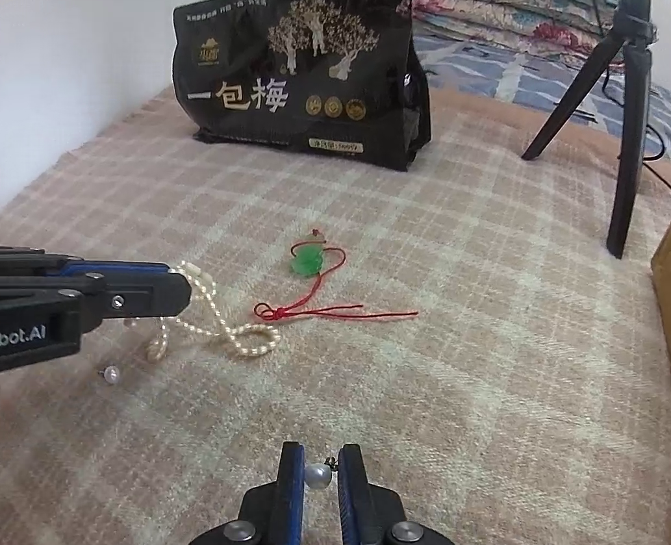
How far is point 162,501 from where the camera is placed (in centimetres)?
12.8

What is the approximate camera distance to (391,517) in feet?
0.24

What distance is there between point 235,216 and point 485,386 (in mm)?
191

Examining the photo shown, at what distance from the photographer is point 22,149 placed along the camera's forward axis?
37.2 centimetres

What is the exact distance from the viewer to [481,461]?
0.442 ft

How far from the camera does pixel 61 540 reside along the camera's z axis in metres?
0.11

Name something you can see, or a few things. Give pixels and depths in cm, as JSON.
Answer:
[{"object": "pearl earring", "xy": [319, 476], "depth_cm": 11.5}]

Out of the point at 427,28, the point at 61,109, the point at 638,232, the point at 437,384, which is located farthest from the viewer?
the point at 427,28

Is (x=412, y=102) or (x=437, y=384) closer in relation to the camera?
(x=437, y=384)

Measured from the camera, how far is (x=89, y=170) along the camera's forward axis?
374mm

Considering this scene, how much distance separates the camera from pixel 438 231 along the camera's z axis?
241mm

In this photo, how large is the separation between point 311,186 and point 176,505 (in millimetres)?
227

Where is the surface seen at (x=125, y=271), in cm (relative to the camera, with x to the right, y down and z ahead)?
(-8.1, -0.3, 14.1)

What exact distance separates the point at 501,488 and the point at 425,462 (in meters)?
0.03

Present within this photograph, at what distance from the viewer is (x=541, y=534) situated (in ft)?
0.36

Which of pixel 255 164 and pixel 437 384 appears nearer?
pixel 437 384

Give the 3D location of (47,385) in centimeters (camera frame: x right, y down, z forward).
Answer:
(-16.0, 5.5, 17.3)

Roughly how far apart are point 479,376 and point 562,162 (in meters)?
0.27
